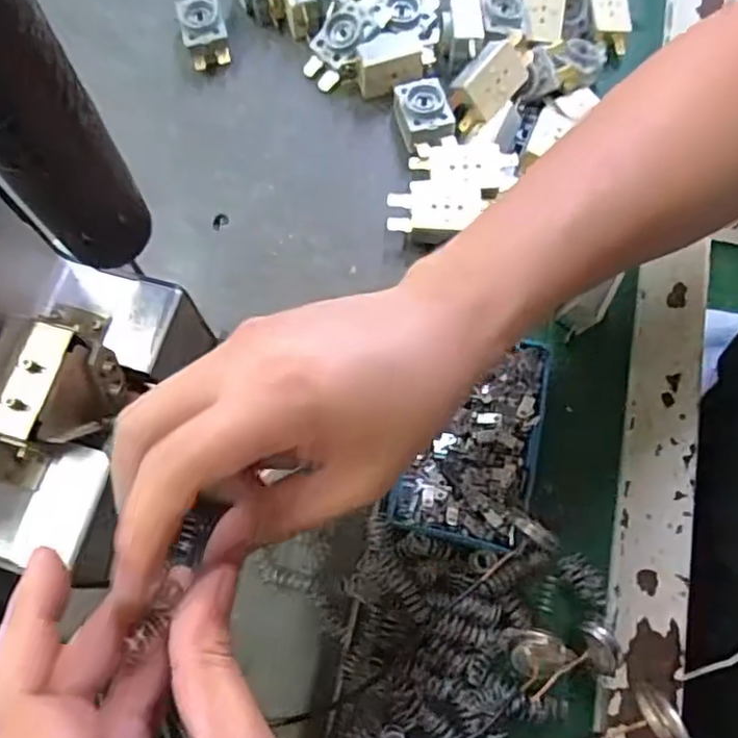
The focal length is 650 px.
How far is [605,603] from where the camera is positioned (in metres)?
0.34

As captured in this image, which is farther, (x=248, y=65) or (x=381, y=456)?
(x=248, y=65)

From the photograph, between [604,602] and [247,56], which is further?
[247,56]

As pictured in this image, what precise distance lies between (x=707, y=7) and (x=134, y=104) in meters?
0.39

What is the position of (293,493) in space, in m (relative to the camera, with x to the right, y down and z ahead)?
(-0.026, 0.042, 0.217)

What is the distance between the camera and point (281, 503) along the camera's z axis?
217 millimetres

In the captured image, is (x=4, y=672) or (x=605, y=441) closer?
(x=4, y=672)

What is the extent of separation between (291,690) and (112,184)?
0.22 meters

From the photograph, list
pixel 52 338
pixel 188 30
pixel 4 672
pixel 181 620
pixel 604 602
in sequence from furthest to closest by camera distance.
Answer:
pixel 188 30
pixel 604 602
pixel 52 338
pixel 181 620
pixel 4 672

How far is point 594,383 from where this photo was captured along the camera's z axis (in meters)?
0.38

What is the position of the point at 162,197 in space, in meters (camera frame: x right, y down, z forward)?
(-0.122, -0.101, 0.379)

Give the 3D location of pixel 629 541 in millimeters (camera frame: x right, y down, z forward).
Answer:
(137, 91, 350)

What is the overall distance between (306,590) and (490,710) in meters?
0.11

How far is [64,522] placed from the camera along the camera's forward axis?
0.25m

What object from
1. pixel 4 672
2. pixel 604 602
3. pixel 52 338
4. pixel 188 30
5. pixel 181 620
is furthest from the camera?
pixel 188 30

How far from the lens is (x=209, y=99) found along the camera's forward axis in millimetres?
396

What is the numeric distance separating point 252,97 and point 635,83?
22.0 cm

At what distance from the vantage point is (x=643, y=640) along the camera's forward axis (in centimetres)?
33.4

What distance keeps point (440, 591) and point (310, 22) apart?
0.34m

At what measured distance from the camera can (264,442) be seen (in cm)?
19.0

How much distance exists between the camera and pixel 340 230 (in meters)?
0.37

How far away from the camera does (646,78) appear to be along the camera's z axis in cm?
28.9

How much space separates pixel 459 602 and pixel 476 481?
6.2cm
